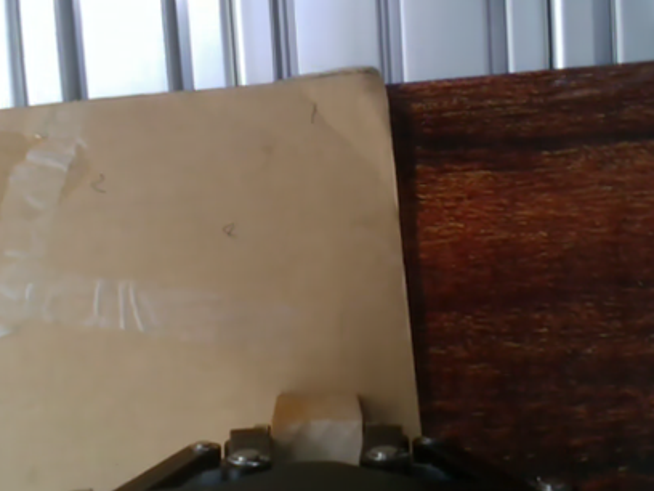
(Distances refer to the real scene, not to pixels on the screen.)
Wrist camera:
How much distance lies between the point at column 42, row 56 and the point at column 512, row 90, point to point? 0.18 m
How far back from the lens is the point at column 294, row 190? 0.27 m
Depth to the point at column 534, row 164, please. 0.28 m
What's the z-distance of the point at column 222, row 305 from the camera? 0.27 m
